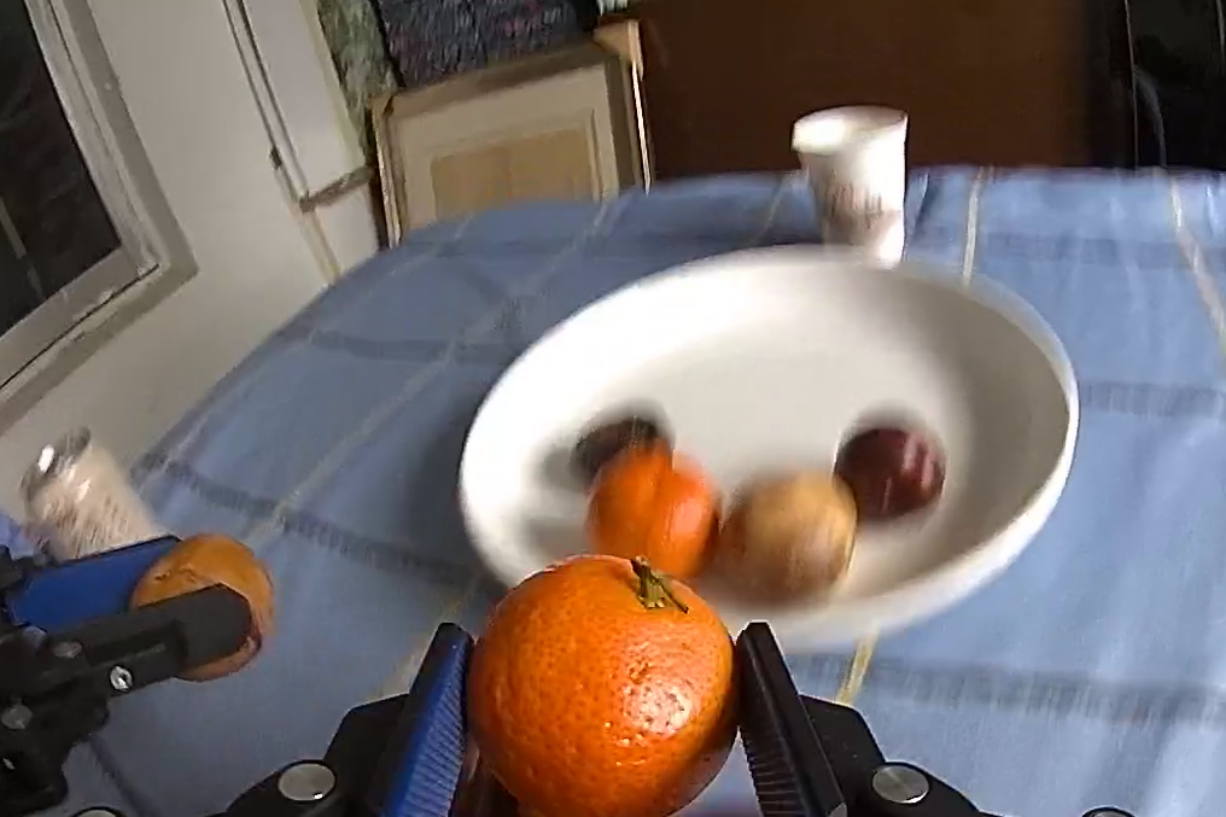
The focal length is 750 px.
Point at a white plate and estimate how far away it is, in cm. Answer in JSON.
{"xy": [766, 359], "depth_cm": 37.4}
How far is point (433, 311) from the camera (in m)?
0.562
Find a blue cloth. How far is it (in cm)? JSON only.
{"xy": [1208, 577], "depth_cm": 20.2}
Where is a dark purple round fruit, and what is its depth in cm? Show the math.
Location: (893, 467)
Endpoints: (875, 425), (905, 515)
Size in pixels = √((905 − 875)² + (515 − 425)²) = 95 px
Physical size ≈ 3.3 cm
Distance = focal length × physical size / size in pixels = 750 × 3.3 / 95 = 26.1 cm
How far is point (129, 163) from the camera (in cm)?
116.1
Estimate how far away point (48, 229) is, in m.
1.100
